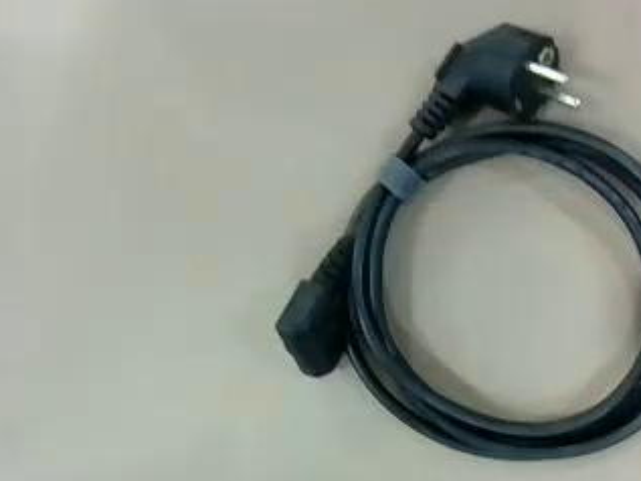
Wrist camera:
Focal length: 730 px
camera to pixel <233, 176> distance pls
Answer in mm. Number only. 342
What is the distance between the camera and pixel <55, 178> in mm? Number only. 374
How far from the camera would you say pixel <237, 77> is in mm? Number only. 344
Say the depth of pixel <19, 47>. Answer in mm. Number only. 387
What's the z-distance of pixel <142, 253> from the camera in mm? Number only. 355
